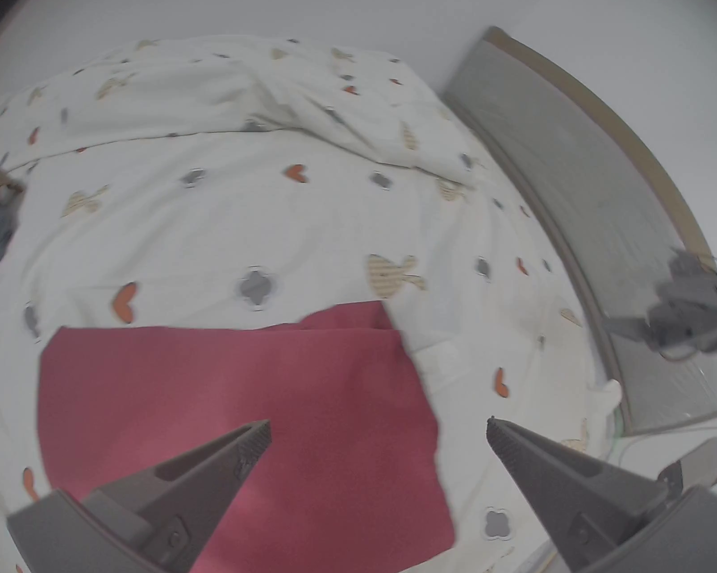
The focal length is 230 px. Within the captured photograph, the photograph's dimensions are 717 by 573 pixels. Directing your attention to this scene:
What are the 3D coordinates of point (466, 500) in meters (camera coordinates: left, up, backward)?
(-0.119, -0.241, -0.179)

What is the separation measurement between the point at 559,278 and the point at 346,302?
58.3 centimetres

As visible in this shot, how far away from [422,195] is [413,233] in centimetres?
10.6

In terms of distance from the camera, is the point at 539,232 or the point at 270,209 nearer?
the point at 270,209

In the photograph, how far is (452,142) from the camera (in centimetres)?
43.0

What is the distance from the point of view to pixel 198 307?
20.1 centimetres

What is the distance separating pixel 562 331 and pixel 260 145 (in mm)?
647

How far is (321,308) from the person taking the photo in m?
0.242

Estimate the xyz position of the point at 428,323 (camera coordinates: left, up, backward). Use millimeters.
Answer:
(-86, -46, -277)

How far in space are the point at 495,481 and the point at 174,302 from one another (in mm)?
413

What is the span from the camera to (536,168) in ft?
1.944

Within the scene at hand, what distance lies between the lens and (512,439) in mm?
63

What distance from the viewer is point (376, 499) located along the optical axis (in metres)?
0.148

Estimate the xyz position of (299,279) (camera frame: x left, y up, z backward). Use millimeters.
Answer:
(64, 8, -250)

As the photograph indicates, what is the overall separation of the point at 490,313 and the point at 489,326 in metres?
0.024

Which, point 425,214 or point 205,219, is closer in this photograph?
point 205,219

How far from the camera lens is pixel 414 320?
272 mm

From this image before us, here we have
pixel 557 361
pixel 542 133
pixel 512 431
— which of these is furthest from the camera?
pixel 542 133

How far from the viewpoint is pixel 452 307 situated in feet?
0.988

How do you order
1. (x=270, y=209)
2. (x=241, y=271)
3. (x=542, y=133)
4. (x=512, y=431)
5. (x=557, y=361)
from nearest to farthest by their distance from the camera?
1. (x=512, y=431)
2. (x=241, y=271)
3. (x=270, y=209)
4. (x=557, y=361)
5. (x=542, y=133)

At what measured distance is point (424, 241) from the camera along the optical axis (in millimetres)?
343

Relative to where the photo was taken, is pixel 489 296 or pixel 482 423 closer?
pixel 482 423

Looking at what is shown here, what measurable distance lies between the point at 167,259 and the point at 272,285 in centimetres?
12.0
